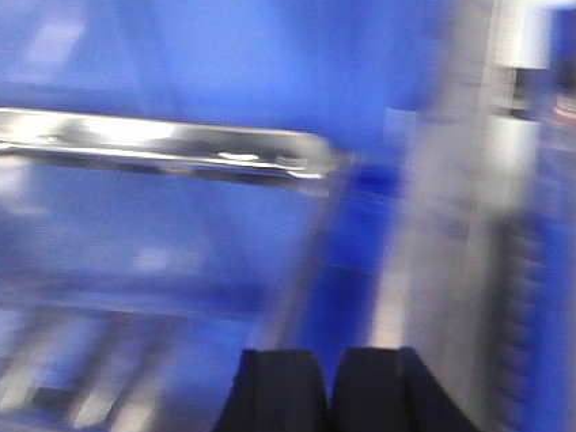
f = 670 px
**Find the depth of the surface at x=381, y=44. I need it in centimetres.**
Depth: 32.9 cm.

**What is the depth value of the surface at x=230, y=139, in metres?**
Roughly 0.363 m.

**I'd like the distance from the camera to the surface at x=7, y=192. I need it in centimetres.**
I'd estimate 40.5 cm.

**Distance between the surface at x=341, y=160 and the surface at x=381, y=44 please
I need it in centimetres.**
The distance is about 7.3 cm.

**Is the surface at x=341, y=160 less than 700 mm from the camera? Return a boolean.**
True

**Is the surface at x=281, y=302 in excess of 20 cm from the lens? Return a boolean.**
True

